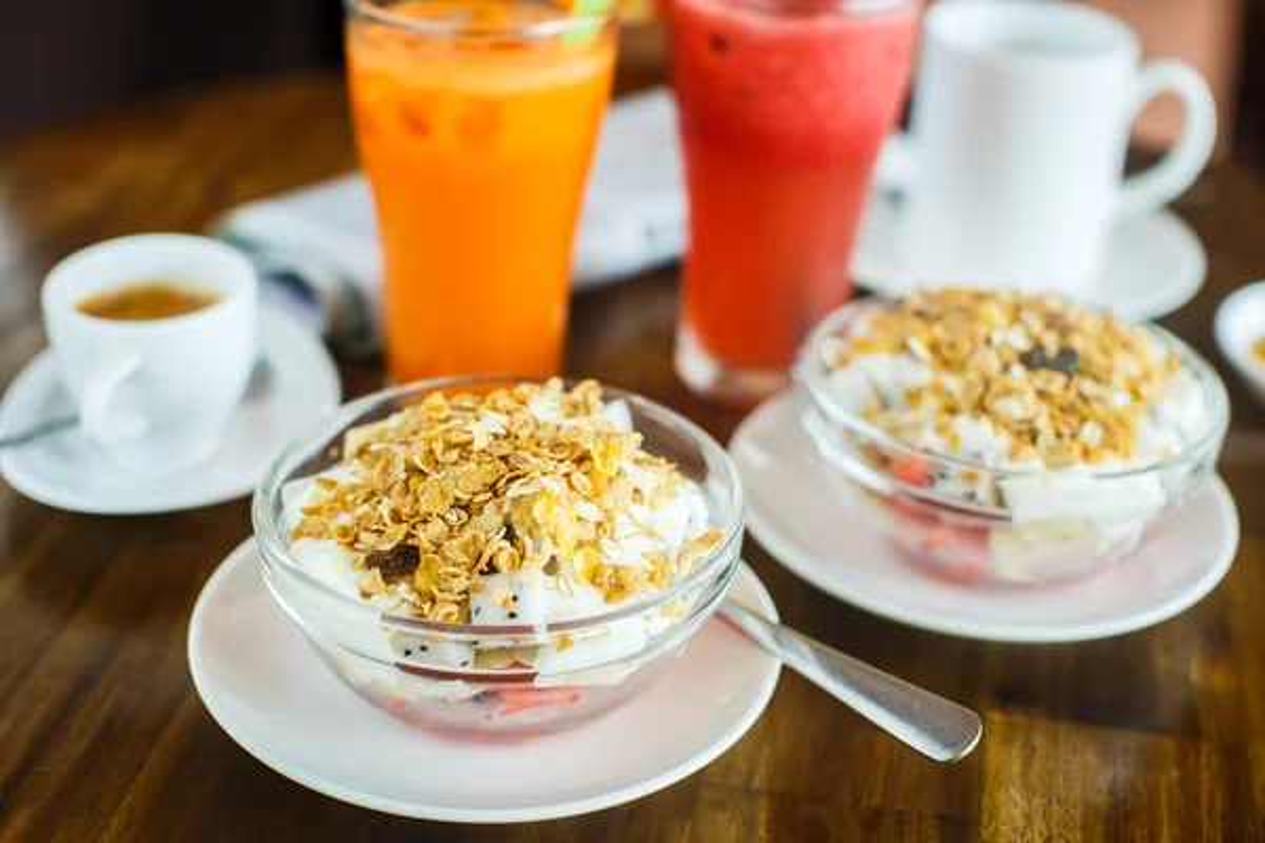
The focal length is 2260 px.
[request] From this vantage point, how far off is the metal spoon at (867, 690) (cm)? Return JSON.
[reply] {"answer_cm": 59.4}
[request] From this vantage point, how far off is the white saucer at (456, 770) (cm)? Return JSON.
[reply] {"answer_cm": 57.0}
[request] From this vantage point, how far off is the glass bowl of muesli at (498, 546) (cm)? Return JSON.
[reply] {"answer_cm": 57.0}
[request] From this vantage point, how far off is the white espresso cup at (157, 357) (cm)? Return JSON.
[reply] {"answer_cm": 69.3}
